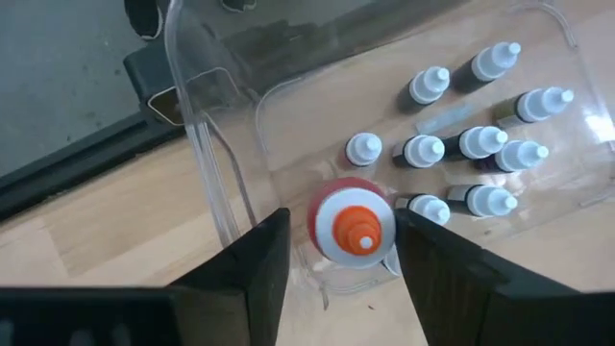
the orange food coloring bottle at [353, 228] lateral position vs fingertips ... 3 millimetres right
